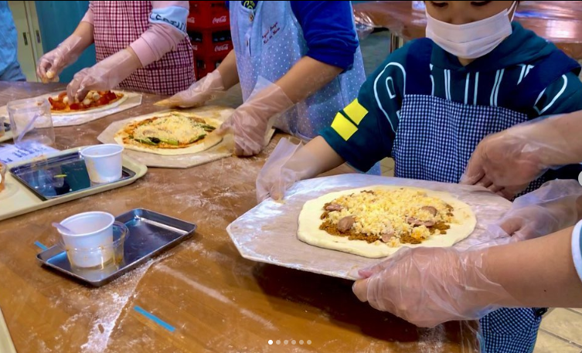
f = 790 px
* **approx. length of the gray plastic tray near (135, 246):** 22.3 centimetres
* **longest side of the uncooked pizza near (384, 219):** 25.6 centimetres
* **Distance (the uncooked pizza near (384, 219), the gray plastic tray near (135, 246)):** 36.9 centimetres
